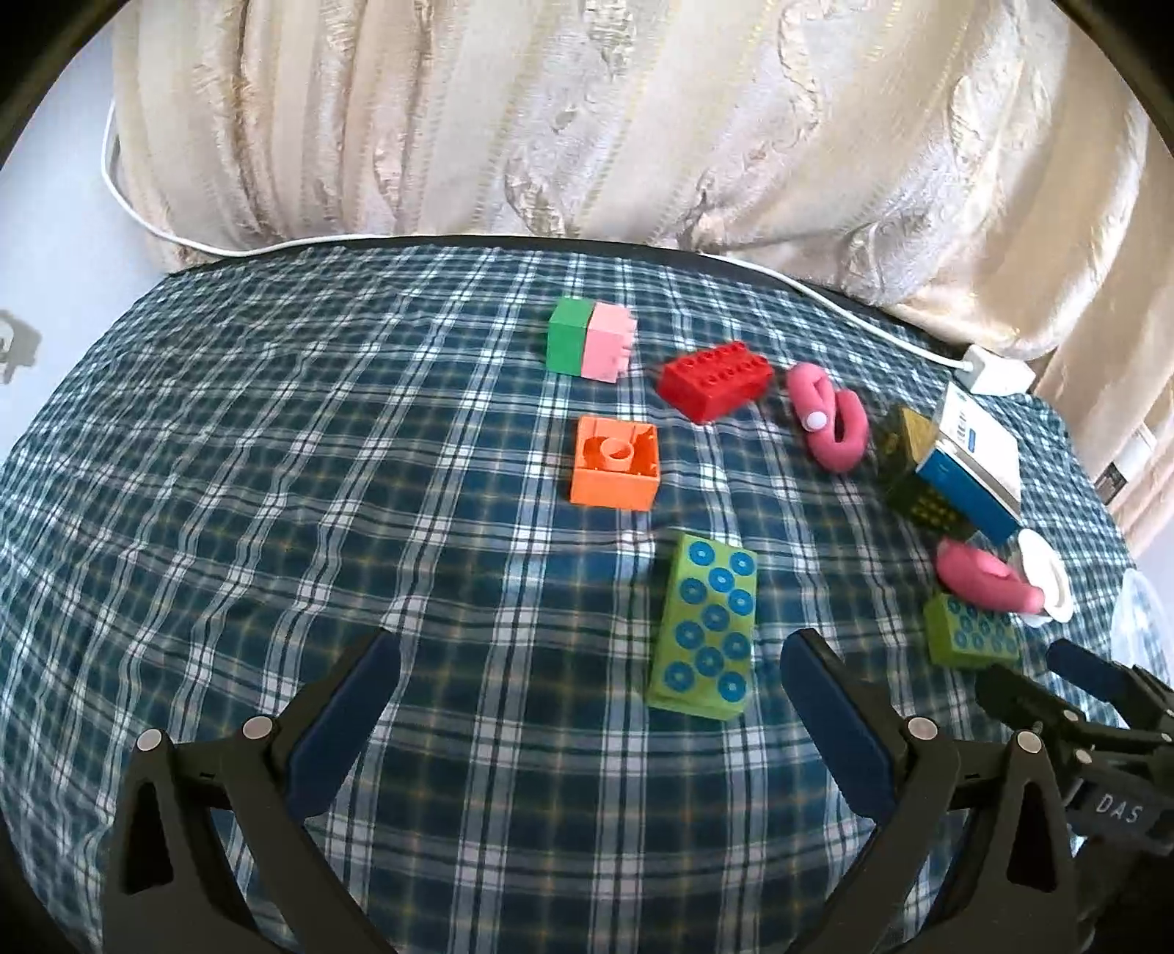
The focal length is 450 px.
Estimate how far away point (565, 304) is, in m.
0.23
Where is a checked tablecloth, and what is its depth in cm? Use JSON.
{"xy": [294, 514], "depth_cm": 15.7}
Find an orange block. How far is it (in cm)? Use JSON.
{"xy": [615, 463], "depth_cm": 16.8}
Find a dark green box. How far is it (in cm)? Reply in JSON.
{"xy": [910, 470], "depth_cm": 18.1}
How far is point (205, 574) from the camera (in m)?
0.13
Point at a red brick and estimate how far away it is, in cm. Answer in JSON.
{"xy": [716, 380], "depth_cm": 21.1}
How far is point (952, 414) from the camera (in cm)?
18.2
